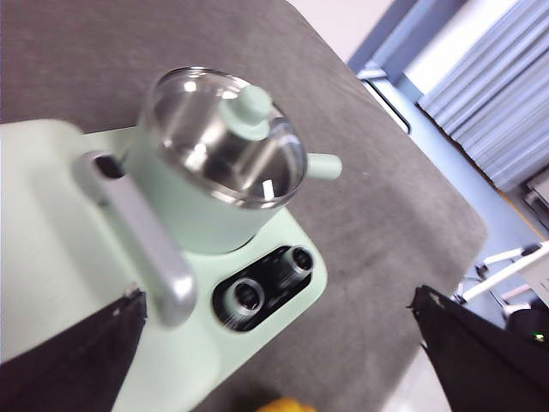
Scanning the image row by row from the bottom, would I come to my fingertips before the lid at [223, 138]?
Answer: Yes.
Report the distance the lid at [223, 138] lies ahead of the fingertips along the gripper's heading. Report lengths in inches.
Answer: 9.6in.
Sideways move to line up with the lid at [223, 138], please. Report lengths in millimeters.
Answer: 53mm left.
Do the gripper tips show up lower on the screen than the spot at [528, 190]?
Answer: Yes.
